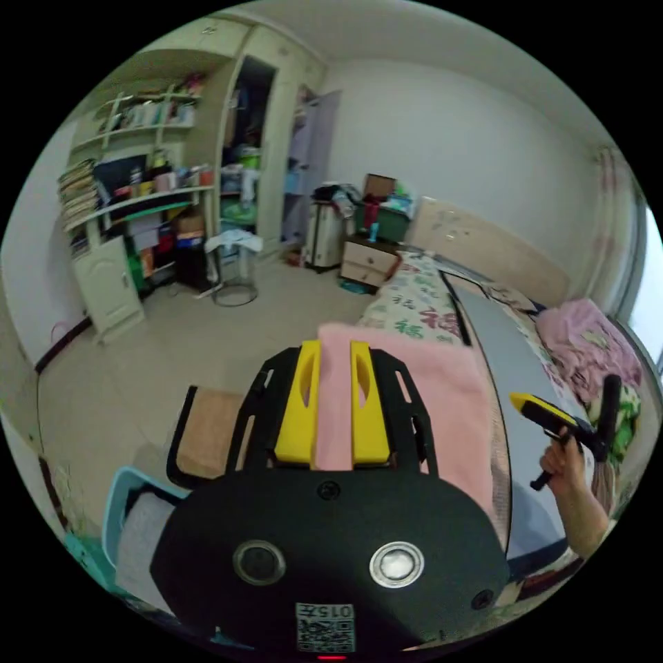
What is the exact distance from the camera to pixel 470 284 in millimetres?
1827

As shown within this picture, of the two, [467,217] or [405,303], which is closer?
[405,303]

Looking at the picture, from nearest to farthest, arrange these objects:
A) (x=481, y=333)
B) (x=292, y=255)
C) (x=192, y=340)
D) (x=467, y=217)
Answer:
1. (x=481, y=333)
2. (x=192, y=340)
3. (x=467, y=217)
4. (x=292, y=255)

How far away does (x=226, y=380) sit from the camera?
124.0 centimetres

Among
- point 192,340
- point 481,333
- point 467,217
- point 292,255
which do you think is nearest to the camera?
point 481,333

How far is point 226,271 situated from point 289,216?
5.400ft

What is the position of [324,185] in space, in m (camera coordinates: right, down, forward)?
(-0.116, -2.062, 2.138)

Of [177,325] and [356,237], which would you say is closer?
[177,325]

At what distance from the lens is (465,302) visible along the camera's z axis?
1328 millimetres

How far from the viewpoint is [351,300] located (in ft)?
7.59

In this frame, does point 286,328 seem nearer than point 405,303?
No

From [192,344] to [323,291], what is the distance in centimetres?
159.6

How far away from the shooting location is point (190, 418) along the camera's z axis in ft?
3.02

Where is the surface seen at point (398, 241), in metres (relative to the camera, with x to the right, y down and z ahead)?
(0.851, -1.282, 2.294)

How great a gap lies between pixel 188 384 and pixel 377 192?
3.18 metres

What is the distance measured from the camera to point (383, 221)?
2155 mm

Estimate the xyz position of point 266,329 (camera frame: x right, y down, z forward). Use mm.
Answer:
(-608, -83, 1712)

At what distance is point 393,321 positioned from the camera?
0.91 m

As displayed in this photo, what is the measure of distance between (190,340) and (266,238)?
1.89 meters

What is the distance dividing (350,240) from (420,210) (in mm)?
1176

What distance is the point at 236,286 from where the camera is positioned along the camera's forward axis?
7.277 feet

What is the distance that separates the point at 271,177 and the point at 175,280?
6.234 ft

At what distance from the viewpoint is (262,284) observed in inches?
91.95
